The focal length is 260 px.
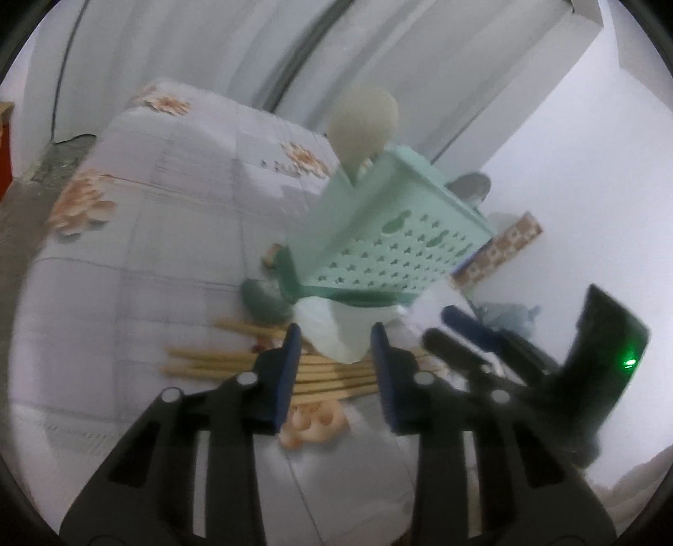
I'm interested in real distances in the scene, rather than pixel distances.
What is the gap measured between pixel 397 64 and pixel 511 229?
1276mm

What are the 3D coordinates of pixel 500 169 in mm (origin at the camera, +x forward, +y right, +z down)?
(1294, 1004, -606)

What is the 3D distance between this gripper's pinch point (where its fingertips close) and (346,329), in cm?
8.7

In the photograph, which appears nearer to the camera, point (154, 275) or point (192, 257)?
point (154, 275)

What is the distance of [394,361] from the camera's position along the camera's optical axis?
0.09 m

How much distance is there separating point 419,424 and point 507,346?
0.513ft

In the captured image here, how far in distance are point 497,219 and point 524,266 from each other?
1.368ft

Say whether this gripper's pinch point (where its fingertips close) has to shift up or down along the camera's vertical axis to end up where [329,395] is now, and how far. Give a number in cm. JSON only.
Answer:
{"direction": "down", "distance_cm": 6.0}

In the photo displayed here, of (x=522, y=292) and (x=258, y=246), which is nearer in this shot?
(x=258, y=246)

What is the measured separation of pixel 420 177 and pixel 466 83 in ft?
5.28

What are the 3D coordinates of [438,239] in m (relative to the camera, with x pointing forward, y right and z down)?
(0.211, 0.087, -0.024)

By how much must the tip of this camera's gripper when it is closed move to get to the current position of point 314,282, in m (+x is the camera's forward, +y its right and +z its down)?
(0.074, -0.019, -0.023)

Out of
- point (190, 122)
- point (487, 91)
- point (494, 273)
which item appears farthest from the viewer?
point (494, 273)

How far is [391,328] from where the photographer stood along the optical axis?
0.27 m

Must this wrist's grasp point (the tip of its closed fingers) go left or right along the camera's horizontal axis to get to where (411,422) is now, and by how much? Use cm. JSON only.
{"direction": "right", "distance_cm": 2.2}

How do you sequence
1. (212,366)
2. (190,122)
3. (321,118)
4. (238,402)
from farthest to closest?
(321,118) > (190,122) > (212,366) > (238,402)

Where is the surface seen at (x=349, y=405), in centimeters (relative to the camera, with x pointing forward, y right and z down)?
(18.0, 0.9, 10.7)

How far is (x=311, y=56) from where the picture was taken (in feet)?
2.41

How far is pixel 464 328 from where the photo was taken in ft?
0.61

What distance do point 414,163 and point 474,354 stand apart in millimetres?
167

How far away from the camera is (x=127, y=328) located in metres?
0.12

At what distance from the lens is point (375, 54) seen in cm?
79.5

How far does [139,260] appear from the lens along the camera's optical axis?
0.15 m

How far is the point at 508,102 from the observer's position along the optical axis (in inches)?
41.71

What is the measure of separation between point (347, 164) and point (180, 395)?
0.16 m

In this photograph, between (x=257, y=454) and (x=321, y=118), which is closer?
(x=257, y=454)

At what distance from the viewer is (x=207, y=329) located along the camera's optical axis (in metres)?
0.15
